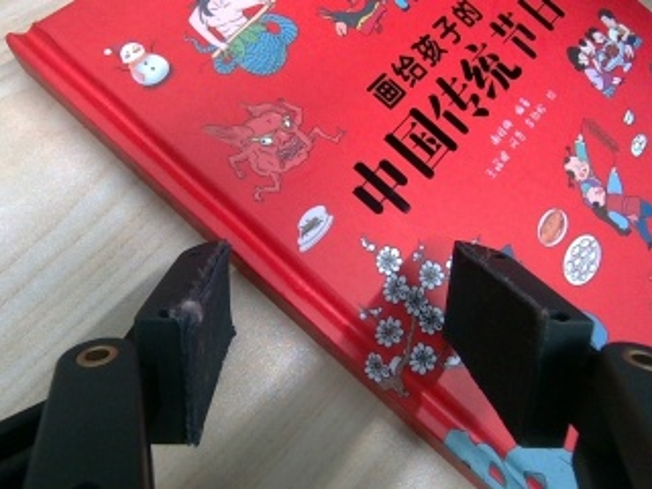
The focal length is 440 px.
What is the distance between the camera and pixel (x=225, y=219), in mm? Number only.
94
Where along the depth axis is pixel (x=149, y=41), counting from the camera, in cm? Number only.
9.9
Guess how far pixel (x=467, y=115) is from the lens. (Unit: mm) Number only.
133
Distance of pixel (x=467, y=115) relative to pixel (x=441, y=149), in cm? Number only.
2.6
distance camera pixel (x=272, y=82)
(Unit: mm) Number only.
105
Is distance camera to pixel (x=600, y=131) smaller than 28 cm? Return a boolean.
True
